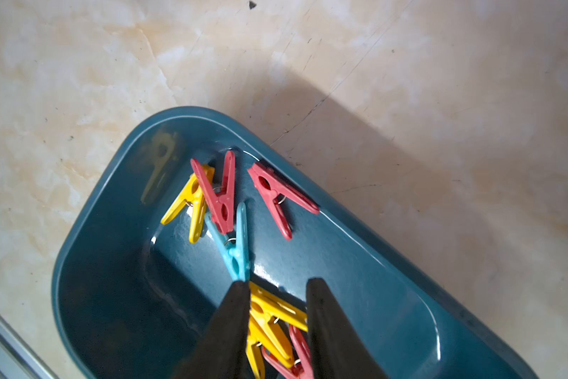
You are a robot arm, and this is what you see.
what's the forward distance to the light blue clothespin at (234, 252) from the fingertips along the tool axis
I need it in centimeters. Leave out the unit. 6.7
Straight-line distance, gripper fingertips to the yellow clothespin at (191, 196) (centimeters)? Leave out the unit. 10.8
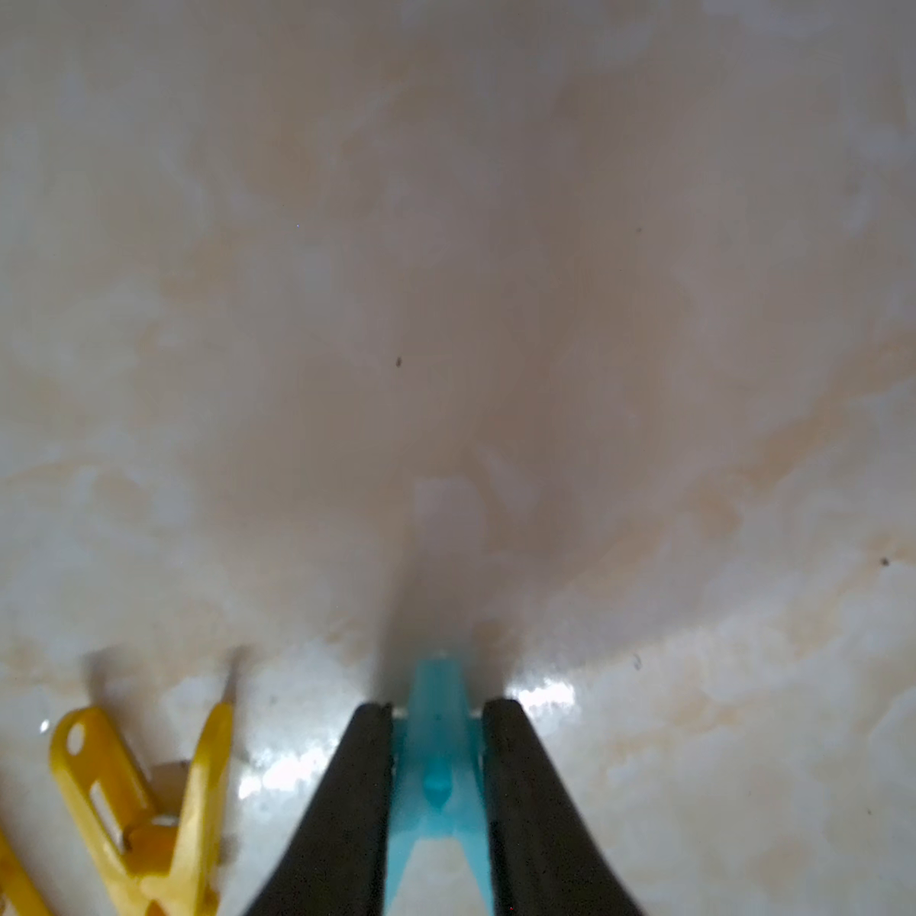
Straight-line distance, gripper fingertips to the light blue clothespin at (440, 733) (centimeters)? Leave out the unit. 1.3
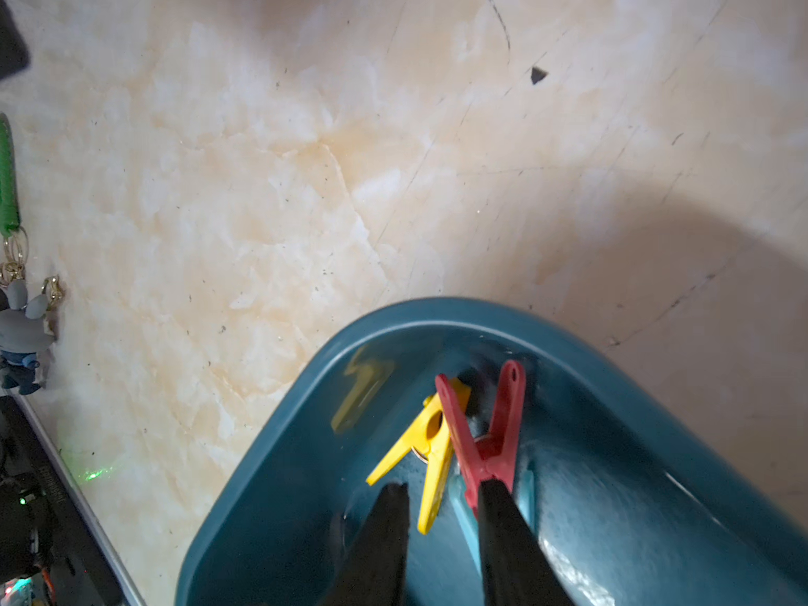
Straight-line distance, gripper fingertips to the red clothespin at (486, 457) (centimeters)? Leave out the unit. 2.4
